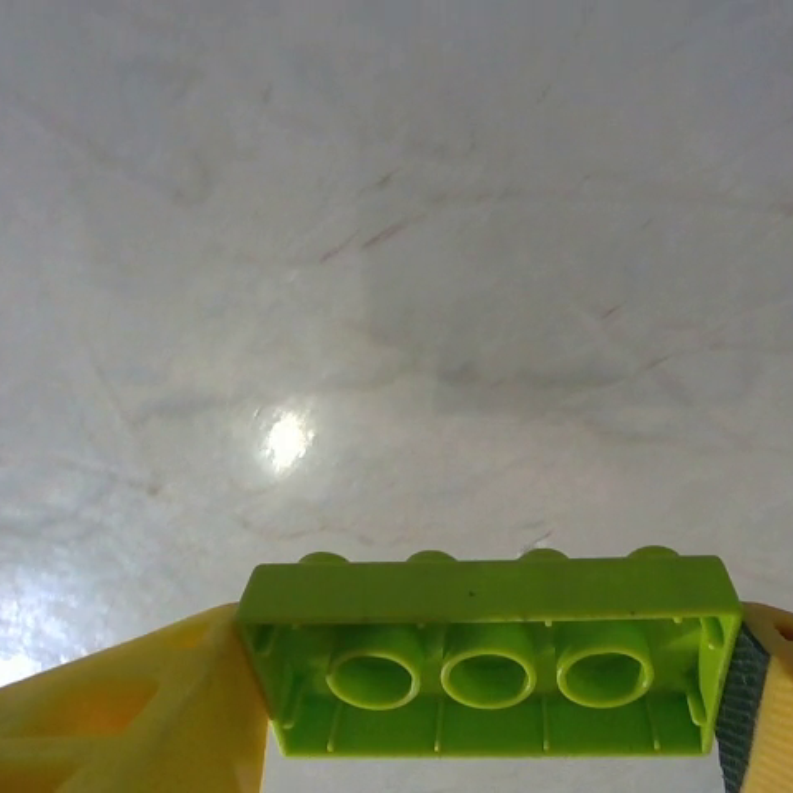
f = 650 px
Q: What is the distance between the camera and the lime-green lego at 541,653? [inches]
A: 3.5
